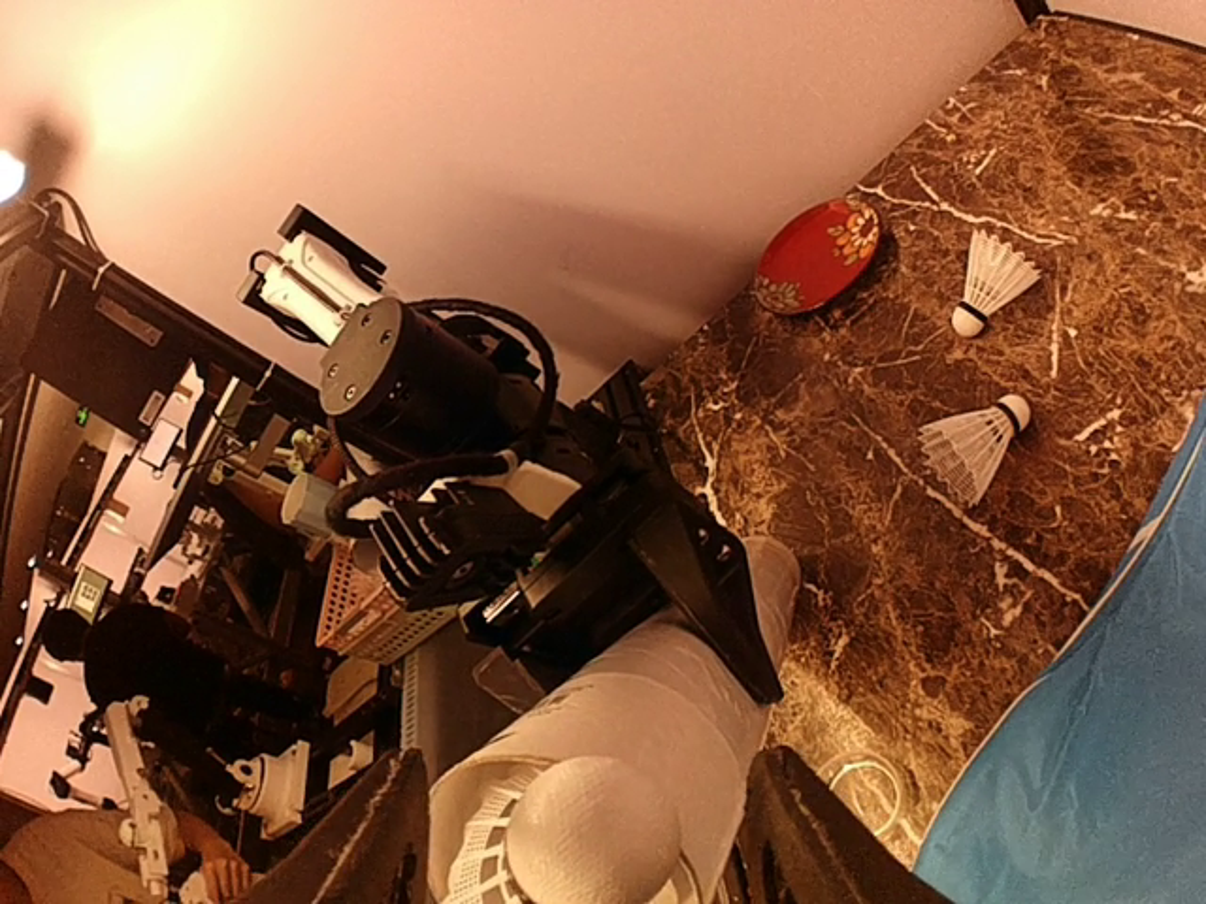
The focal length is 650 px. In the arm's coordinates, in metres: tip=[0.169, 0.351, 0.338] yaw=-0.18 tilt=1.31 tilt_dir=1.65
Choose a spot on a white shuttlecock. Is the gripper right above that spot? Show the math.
White shuttlecock: at (965, 447)
Where the gripper would land: (587, 781)
Error right in the image ≈ 0.061 m
Error up in the image ≈ 0.225 m
Image right, in the arm's axes = (cos(yaw), sin(yaw)) = (cos(-0.18), sin(-0.18)) = (0.984, -0.179)
Image up, in the arm's axes = (-sin(yaw), cos(yaw)) = (0.179, 0.984)
Move = error right × image right + error up × image up = 0.061 × (0.984, -0.179) + 0.225 × (0.179, 0.984) = (0.100, 0.210) m
Target = tip + move = (0.169, 0.351) + (0.100, 0.210) = (0.269, 0.561) m
Distance to move = √(0.100² + 0.210²) = 0.233 m
Lined up (within 0.02 m)? 0.233 ≥ 0.02, so no
